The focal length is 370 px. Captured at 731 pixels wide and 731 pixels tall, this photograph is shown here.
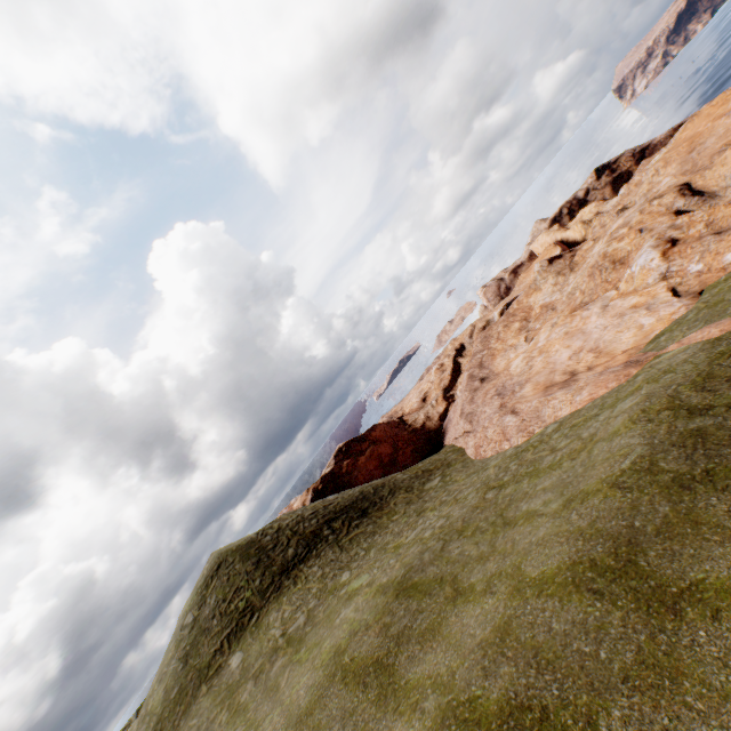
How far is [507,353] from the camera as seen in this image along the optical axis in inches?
1513

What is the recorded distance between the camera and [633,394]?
13562 millimetres

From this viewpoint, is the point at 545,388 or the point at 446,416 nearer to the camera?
the point at 545,388

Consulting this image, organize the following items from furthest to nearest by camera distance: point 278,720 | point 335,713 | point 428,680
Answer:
1. point 278,720
2. point 335,713
3. point 428,680

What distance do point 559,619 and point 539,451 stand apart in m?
10.8

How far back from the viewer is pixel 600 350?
21.8 meters

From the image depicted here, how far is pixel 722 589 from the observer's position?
19.6ft

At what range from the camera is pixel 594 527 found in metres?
8.63

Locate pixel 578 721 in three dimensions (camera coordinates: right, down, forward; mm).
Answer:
(3240, 5411, 5559)

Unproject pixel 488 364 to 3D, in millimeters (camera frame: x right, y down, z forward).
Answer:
(13385, -62, 39844)

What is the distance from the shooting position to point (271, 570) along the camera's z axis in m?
24.2

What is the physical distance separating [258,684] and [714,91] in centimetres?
12184

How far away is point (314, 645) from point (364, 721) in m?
7.59

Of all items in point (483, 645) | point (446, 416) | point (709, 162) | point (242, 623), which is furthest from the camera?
point (446, 416)

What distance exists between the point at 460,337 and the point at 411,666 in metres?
62.1

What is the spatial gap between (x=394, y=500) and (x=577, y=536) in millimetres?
18705

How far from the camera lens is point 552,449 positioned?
16.1 m

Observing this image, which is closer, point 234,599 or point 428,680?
point 428,680

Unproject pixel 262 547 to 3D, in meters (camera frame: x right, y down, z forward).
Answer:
(-7.64, 13.46, 27.00)

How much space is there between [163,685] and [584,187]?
98.0 meters

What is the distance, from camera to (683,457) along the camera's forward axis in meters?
8.93

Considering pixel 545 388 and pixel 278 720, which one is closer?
pixel 278 720

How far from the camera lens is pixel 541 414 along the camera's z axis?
67.2ft
